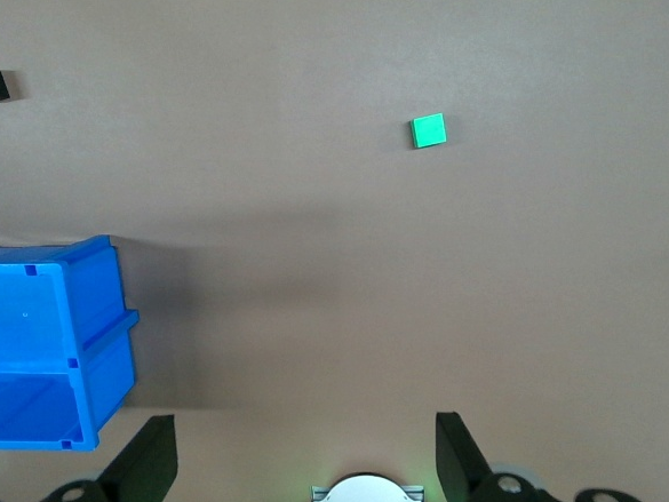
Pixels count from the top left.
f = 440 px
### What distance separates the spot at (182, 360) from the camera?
68.3 cm

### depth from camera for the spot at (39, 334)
66.8 cm

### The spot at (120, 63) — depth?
57.8 cm

